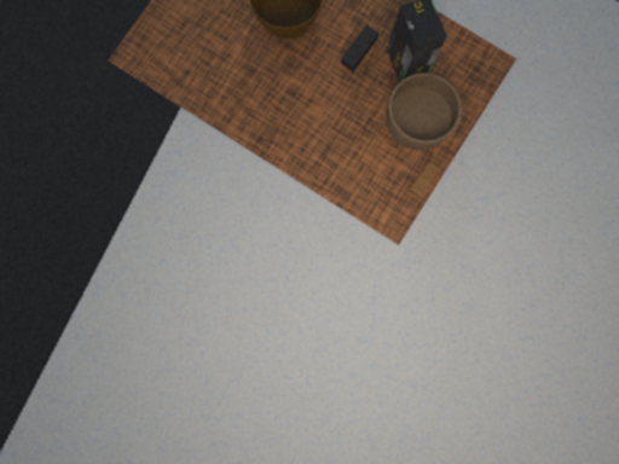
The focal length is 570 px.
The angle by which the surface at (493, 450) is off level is 0°.
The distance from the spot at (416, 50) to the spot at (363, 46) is 5.4 inches.
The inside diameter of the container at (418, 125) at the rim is 3.9 inches.
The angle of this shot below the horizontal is 83°.
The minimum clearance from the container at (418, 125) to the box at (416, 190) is 0.8 inches.
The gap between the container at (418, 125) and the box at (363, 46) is 2.9 inches.
